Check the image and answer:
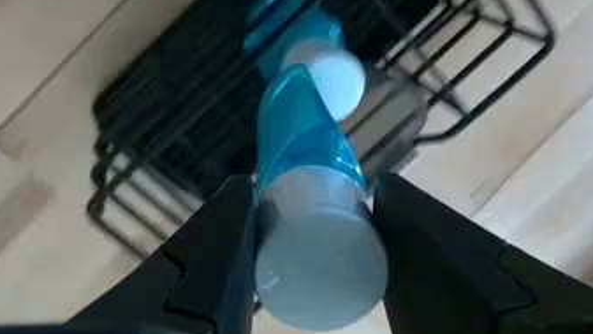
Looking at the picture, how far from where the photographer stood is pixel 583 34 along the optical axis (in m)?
0.31

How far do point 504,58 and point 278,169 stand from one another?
237 millimetres

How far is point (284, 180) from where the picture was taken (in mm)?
100

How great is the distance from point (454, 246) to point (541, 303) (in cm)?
1.5

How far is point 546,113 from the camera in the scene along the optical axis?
0.33 metres

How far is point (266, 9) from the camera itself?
0.23 m

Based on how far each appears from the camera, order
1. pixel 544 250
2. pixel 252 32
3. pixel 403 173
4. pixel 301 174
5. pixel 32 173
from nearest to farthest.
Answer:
pixel 301 174, pixel 252 32, pixel 32 173, pixel 403 173, pixel 544 250

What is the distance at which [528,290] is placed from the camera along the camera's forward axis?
0.220ft

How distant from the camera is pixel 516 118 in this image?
327 millimetres

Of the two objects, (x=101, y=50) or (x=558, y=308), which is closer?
(x=558, y=308)

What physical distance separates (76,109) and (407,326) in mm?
212

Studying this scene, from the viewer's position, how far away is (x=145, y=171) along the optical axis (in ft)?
0.91

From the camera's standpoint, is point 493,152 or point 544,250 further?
point 544,250

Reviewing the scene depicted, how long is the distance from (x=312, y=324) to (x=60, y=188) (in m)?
0.22

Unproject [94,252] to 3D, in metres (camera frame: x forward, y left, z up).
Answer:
(0.298, 0.106, -0.044)

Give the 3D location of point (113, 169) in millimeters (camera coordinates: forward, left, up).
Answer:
(273, 89, -1)

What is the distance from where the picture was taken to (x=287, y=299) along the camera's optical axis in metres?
0.09

